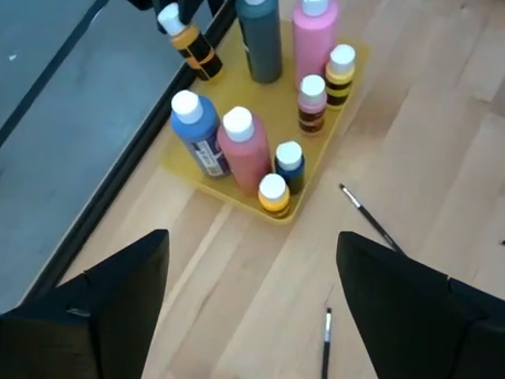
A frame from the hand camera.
<question>The cap at (187, 107), left of the hand or right of it?
[a] right
[b] left</question>
<answer>[b] left</answer>
<question>Sideways, where's the yellow-ochre paint bottle at (342, 60) compared to the fingertips?
[a] 12.8 cm to the left
[b] 12.8 cm to the right</question>
<answer>[b] 12.8 cm to the right</answer>
<question>What is the up/down distance the TCP must travel in the tool frame to align with the cap at (187, 107)?</question>
<answer>0.6 cm up</answer>
<question>Say the depth of the small pink bottle at (241, 132).
[a] 63.8 cm
[b] 33.2 cm</question>
<answer>[b] 33.2 cm</answer>
<question>Can you confirm the jaws are lined up with the small pink bottle at (241, 132) to within 2.8 cm?
[a] No
[b] Yes</question>
<answer>[b] Yes</answer>
<question>To point my fingers straight at the yellow-ochre paint bottle at (342, 60), up or down in my image?
[a] down
[b] up</question>
<answer>[b] up</answer>
